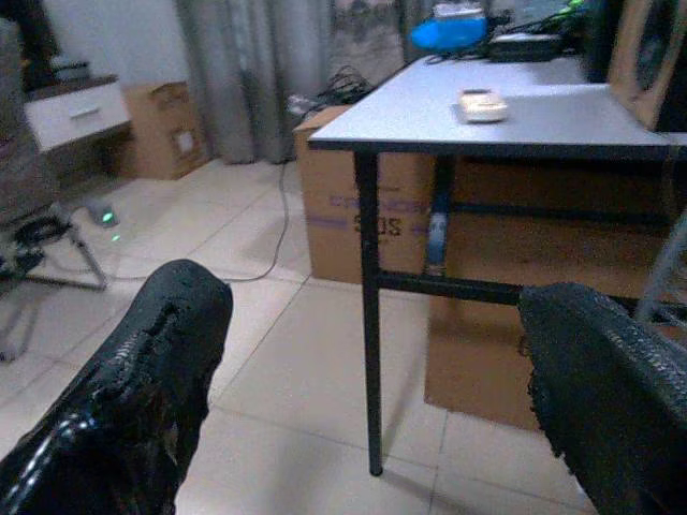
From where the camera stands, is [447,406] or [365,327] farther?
[447,406]

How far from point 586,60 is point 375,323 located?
523 mm

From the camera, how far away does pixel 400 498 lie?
831mm

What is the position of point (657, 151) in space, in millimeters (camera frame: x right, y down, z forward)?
(291, -95, 407)

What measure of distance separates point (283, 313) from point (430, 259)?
72.6 cm

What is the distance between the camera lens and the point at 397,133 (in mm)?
519

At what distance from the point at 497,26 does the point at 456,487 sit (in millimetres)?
1026

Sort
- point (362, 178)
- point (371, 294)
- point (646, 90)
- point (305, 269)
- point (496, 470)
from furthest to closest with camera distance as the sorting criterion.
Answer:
point (305, 269) → point (496, 470) → point (371, 294) → point (362, 178) → point (646, 90)

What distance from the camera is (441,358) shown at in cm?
91.1

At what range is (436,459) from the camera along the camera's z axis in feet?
2.904

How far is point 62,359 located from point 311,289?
72.9 cm

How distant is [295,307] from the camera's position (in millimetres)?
1311

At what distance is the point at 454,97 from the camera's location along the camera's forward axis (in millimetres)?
670

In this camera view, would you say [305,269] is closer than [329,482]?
No

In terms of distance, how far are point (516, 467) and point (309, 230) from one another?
2.704 ft

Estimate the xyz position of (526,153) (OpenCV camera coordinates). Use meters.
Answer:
(0.185, -0.102, 0.446)

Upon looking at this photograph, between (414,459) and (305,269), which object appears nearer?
(414,459)

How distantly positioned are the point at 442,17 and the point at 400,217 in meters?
0.518

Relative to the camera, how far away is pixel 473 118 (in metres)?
0.520

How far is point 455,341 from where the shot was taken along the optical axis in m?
0.871

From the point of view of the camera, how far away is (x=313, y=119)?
1.261 m

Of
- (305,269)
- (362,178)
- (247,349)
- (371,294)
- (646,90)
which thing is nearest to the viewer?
(646,90)

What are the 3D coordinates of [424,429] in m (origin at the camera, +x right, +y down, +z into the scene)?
(0.171, 0.378, 0.939)
